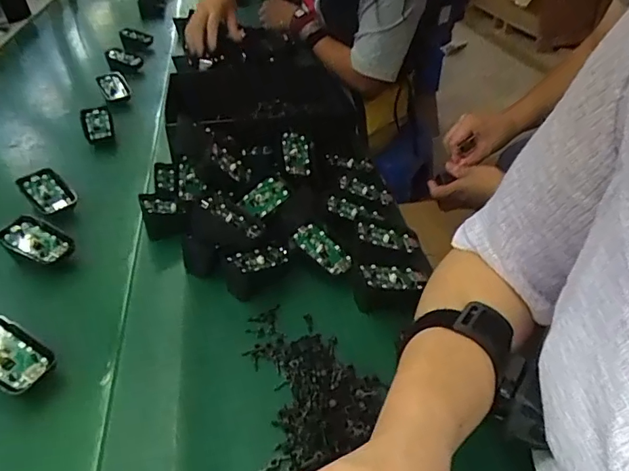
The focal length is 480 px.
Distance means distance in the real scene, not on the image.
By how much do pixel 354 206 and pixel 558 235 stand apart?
263mm

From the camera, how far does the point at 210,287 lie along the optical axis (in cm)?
46.7

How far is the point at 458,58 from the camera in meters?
2.40

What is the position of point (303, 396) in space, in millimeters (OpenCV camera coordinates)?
(-8, 122, 367)

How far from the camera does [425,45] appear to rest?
54.40 inches

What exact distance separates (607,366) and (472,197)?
0.61 m

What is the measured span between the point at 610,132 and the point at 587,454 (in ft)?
0.48

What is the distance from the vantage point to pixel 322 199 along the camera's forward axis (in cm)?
52.4

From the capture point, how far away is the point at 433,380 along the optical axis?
0.836ft

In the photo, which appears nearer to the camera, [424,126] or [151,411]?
[151,411]

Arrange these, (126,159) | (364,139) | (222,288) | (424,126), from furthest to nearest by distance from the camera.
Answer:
(424,126)
(364,139)
(126,159)
(222,288)

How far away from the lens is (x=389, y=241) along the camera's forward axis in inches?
19.03

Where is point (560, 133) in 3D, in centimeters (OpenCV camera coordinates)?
(13.6, -5.7, 26.8)

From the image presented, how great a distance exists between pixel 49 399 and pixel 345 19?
892mm

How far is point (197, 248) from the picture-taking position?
46.0 centimetres

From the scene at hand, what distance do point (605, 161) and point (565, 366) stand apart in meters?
0.10

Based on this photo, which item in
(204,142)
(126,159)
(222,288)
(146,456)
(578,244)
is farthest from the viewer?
(126,159)

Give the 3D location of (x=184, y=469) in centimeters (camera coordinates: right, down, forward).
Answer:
(-8.7, 15.7, 32.5)

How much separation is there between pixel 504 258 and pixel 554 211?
4.8 centimetres

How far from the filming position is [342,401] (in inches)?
14.21

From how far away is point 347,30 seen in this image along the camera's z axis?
3.382 ft

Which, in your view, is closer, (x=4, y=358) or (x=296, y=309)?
(x=4, y=358)

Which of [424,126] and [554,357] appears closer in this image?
[554,357]
